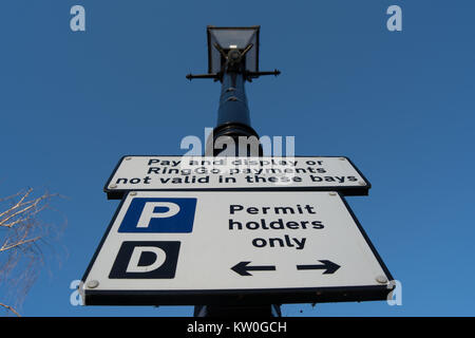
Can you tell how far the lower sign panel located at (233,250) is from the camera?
Around 59.2 cm.
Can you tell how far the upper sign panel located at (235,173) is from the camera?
Around 81.7 cm.
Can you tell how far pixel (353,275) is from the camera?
Around 55.7 cm.
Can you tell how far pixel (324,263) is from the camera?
Around 57.4 cm.
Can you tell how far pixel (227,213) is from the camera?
Around 67.7 cm.
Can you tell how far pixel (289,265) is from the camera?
Around 56.7 cm.
